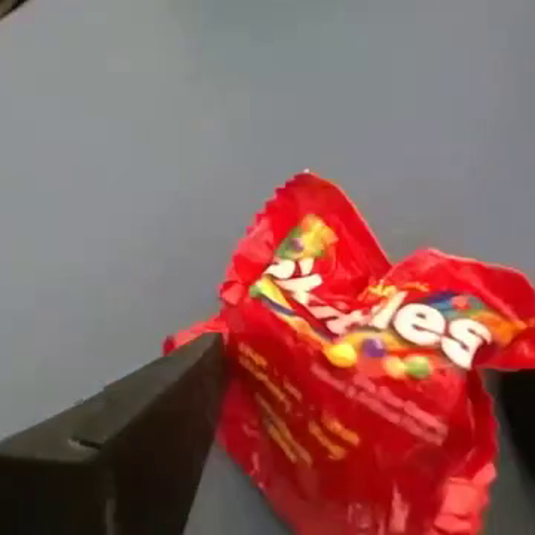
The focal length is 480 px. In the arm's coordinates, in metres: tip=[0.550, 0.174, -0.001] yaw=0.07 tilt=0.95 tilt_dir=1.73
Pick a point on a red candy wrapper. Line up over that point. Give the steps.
Red candy wrapper: pixel (361, 336)
Going straight down, the gripper lands at: (369, 351)
Gap right in the picture: about 0.000 m
Gap up in the picture: about -0.007 m (measured parallel to the ground, though from here the point appears above the landing spot)
Picture right, in the arm's axes = (cos(yaw), sin(yaw)) = (cos(0.07), sin(0.07)) = (0.998, 0.070)
Picture up, in the arm's axes = (-sin(yaw), cos(yaw)) = (-0.070, 0.998)
Move = gap right * picture right + gap up * picture up = 0.000 * (0.998, 0.070) + (-0.007) * (-0.070, 0.998) = (0.000, -0.007) m
New position = tip + move = (0.550, 0.174) + (0.000, -0.007) = (0.550, 0.167) m
Length of the move = sqrt(0.000^2 + (-0.007)^2) = 0.007 m
Already lined up (within 0.02 m)? 0.007 < 0.02, so yes
